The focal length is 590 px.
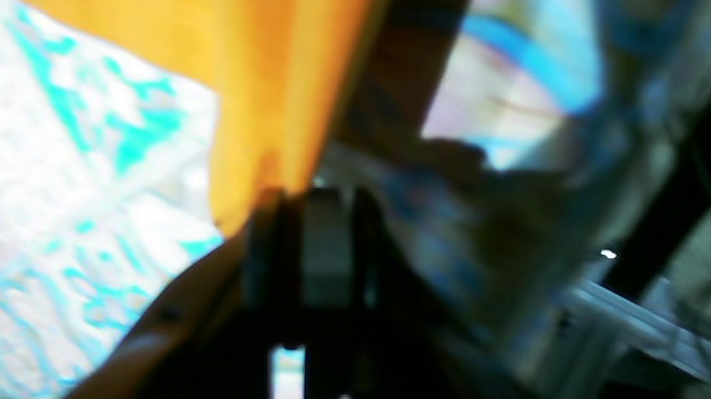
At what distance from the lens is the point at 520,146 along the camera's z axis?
123 mm

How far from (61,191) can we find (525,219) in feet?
0.66

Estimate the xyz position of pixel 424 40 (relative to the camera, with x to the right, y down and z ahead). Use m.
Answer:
(0.014, -0.032, 0.125)

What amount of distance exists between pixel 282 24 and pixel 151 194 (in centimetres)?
10.6

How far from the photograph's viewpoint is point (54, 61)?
0.692ft

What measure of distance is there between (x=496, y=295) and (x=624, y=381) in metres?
0.85

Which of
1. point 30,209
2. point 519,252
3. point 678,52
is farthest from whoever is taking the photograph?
point 30,209

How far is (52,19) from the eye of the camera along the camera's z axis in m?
0.20

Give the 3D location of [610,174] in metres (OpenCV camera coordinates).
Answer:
(0.050, -0.004, 0.122)

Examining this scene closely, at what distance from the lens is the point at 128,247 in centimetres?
23.2

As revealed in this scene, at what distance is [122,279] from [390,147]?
16.0cm

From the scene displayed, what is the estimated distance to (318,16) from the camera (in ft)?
0.37

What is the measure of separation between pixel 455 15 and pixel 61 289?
251 millimetres

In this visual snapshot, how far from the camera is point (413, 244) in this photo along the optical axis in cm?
14.7

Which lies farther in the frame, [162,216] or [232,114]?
[162,216]

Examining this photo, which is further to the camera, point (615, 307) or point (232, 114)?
point (615, 307)

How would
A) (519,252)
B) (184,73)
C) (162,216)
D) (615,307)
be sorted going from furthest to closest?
(615,307)
(162,216)
(184,73)
(519,252)

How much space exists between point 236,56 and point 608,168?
0.272ft

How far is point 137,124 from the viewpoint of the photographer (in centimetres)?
19.7

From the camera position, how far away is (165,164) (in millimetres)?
196

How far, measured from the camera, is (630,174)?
0.404 ft

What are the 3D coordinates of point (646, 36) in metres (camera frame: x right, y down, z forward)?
(0.050, -0.028, 0.108)

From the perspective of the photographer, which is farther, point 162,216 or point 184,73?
point 162,216
